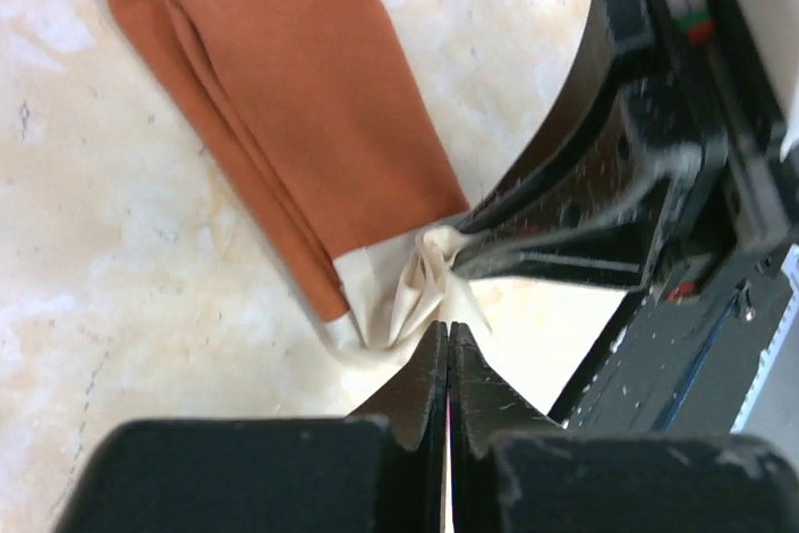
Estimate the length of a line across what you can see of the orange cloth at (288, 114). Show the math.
Actual size ≈ 8.7 cm
Edge pixels: (219, 162), (397, 41)
Apparent size = √((397 - 219)² + (162 - 41)²) = 215 px
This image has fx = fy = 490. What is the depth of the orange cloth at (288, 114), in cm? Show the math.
Distance = focal length × actual size / apparent size = 490 × 8.7 / 215 = 19.8 cm
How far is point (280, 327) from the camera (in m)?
0.185
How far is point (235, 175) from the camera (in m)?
0.176
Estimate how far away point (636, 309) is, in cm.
28.7
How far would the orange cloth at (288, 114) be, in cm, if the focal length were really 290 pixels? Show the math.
Distance = focal length × actual size / apparent size = 290 × 8.7 / 215 = 11.7 cm
